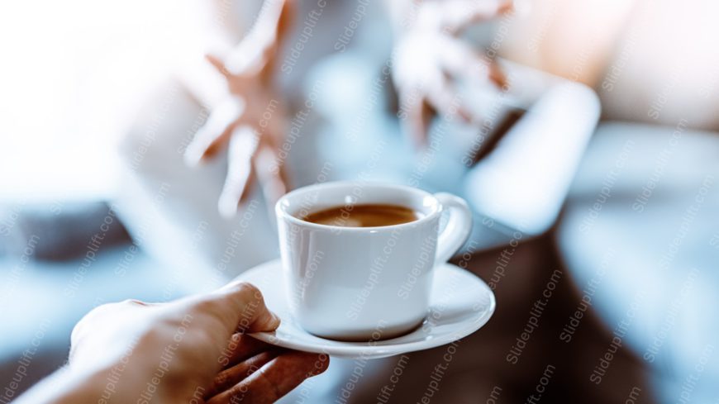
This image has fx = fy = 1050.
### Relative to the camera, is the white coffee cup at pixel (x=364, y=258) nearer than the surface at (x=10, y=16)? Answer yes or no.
Yes

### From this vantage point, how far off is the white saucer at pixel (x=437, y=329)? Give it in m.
0.546

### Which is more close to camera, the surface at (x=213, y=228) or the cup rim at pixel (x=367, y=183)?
cup rim at pixel (x=367, y=183)

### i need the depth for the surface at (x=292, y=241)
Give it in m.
0.547

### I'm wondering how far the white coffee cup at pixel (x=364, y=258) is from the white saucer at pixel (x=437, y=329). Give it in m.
0.055

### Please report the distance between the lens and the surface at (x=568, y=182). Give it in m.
0.819

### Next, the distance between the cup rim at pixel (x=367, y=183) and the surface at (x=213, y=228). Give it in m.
0.261

